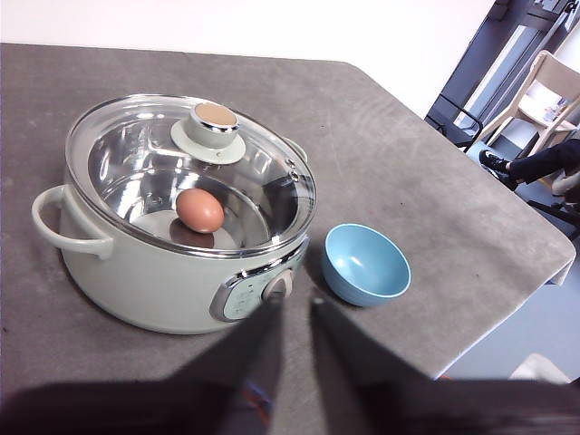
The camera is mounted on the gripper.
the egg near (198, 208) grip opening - 5.0 cm
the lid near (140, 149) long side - 23.4 cm
